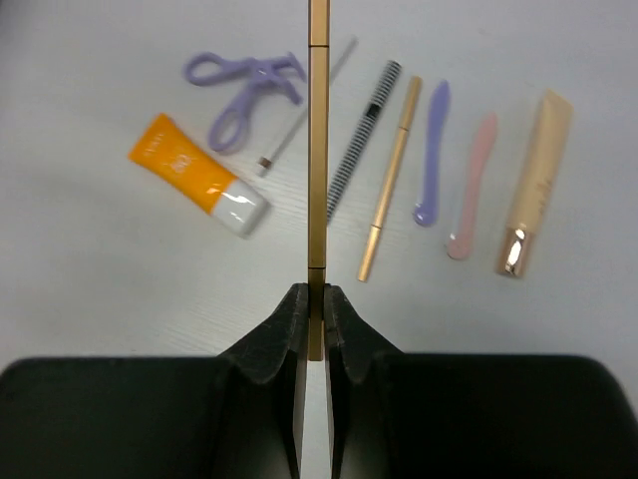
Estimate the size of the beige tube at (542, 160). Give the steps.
Actual span ≈ 12.8 cm
Edge pixels: (511, 276), (560, 96)
Apparent span = √((560 − 511)² + (276 − 96)²) = 187 px
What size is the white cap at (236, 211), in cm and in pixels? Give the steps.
Actual span ≈ 3.2 cm
Edge pixels: (226, 226), (253, 189)
Apparent span = √((253 − 226)² + (226 − 189)²) = 46 px
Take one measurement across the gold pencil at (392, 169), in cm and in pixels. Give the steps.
Actual span ≈ 15.1 cm
Edge pixels: (362, 280), (417, 77)
Apparent span = √((417 − 362)² + (280 − 77)²) = 210 px
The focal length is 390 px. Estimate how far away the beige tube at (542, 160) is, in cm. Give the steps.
Distance from the camera = focal length × actual span ÷ apparent span = 390 × 12.8 ÷ 187 = 26.7 cm
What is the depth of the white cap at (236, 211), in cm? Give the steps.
Distance from the camera = focal length × actual span ÷ apparent span = 390 × 3.2 ÷ 46 = 27.1 cm
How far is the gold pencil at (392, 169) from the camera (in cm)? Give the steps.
Distance from the camera = focal length × actual span ÷ apparent span = 390 × 15.1 ÷ 210 = 28.0 cm
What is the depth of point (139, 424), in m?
0.03
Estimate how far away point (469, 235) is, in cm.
26.8
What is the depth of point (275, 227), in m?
0.29
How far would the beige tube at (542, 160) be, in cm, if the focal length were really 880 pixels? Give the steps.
Distance from the camera = focal length × actual span ÷ apparent span = 880 × 12.8 ÷ 187 = 60.2 cm
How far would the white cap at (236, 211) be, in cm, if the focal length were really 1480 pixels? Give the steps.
Distance from the camera = focal length × actual span ÷ apparent span = 1480 × 3.2 ÷ 46 = 103.0 cm
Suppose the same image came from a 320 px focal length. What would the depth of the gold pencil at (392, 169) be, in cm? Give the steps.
Distance from the camera = focal length × actual span ÷ apparent span = 320 × 15.1 ÷ 210 = 23.0 cm
